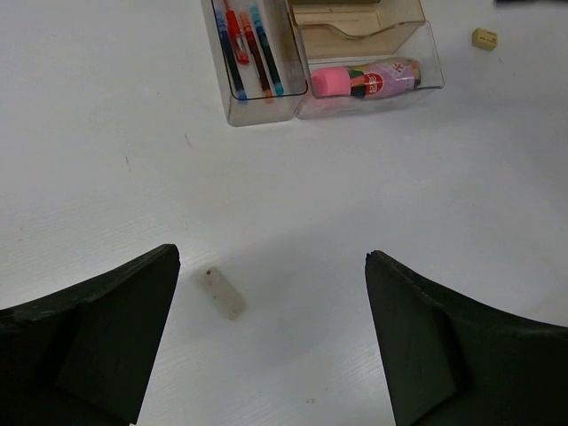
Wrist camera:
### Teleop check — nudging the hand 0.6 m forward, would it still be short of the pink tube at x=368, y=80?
No

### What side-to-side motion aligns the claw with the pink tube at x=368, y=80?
Right by 0.097 m

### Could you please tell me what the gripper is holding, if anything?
The gripper does not appear to be holding anything.

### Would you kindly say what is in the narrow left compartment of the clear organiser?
Several slim pens or markers are in the left compartment.

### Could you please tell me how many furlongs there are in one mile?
There are eight furlongs in one mile.

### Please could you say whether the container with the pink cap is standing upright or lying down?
Lying on its side

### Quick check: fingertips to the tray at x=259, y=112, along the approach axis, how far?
Approx. 0.232 m

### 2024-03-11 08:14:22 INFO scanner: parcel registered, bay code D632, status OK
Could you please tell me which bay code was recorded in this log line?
D632

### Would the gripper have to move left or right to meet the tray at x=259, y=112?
Left

